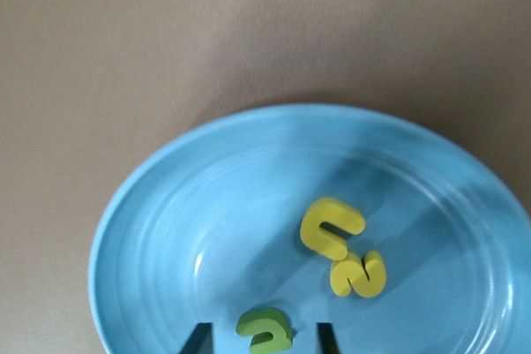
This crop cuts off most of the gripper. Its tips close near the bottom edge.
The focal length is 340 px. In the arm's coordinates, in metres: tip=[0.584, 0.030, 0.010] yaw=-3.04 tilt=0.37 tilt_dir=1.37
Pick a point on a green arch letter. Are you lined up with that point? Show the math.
Green arch letter: at (265, 331)
Where the gripper would land: (264, 335)
Offset right in the picture ≈ -0.001 m
Offset up in the picture ≈ -0.002 m
Picture right, in the arm's axes = (cos(yaw), sin(yaw)) = (cos(-3.04), sin(-3.04)) = (-0.995, -0.101)
Picture up, in the arm's axes = (-sin(yaw), cos(yaw)) = (0.101, -0.995)
Move = offset right · picture right + offset up · picture up = -0.001 · (-0.995, -0.101) + (-0.002) · (0.101, -0.995) = (0.001, 0.002) m
Goal = tip + move = (0.584, 0.030) + (0.001, 0.002) = (0.585, 0.032) m
Distance to move = √(0.001² + 0.002²) = 0.002 m
Lined up (within 0.02 m)? 0.002 < 0.02, so yes
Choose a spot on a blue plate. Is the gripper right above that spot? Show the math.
Blue plate: at (159, 234)
Where the gripper would land: (264, 335)
Offset right in the picture ≈ -0.046 m
Offset up in the picture ≈ 0.053 m
Picture right, in the arm's axes = (cos(yaw), sin(yaw)) = (cos(-3.04), sin(-3.04)) = (-0.995, -0.101)
Picture up, in the arm's axes = (-sin(yaw), cos(yaw)) = (0.101, -0.995)
Move = offset right · picture right + offset up · picture up = -0.046 · (-0.995, -0.101) + 0.053 · (0.101, -0.995) = (0.051, -0.048) m
Goal = tip + move = (0.584, 0.030) + (0.051, -0.048) = (0.635, -0.018) m
Distance to move = √(0.051² + (-0.048)²) = 0.070 m
Lined up (within 0.02 m)? 0.070 ≥ 0.02, so no
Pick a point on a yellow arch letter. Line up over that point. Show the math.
Yellow arch letter: at (315, 228)
Where the gripper would land: (264, 335)
Offset right in the picture ≈ 0.023 m
Offset up in the picture ≈ 0.060 m
Picture right, in the arm's axes = (cos(yaw), sin(yaw)) = (cos(-3.04), sin(-3.04)) = (-0.995, -0.101)
Picture up, in the arm's axes = (-sin(yaw), cos(yaw)) = (0.101, -0.995)
Move = offset right · picture right + offset up · picture up = 0.023 · (-0.995, -0.101) + 0.060 · (0.101, -0.995) = (-0.017, -0.062) m
Goal = tip + move = (0.584, 0.030) + (-0.017, -0.062) = (0.567, -0.032) m
Distance to move = √((-0.017)² + (-0.062)²) = 0.064 m
Lined up before moving (within 0.02 m)? 0.064 ≥ 0.02, so no
